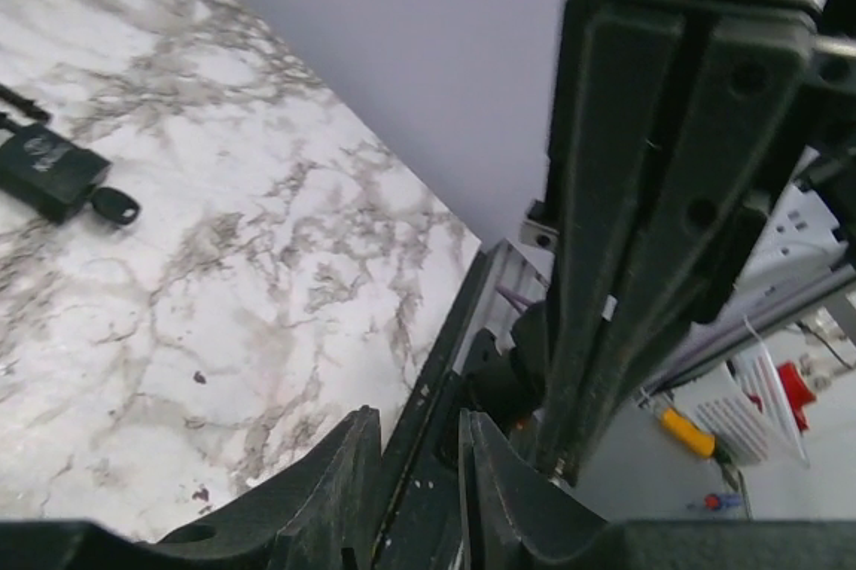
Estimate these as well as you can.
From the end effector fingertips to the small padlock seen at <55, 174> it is 0.334 metres.
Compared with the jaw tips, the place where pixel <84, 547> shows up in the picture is lower.
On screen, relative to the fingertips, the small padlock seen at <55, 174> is higher.
